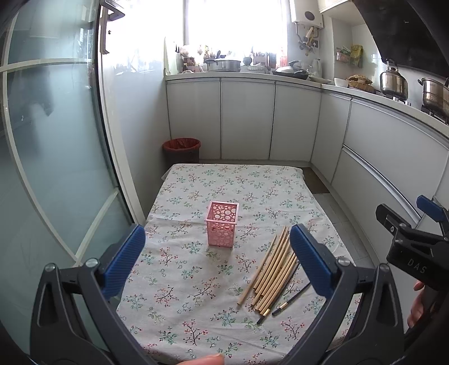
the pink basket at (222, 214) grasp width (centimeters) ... 6.9
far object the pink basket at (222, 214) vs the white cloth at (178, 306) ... pink basket
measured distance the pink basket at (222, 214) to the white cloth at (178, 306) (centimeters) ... 26.7
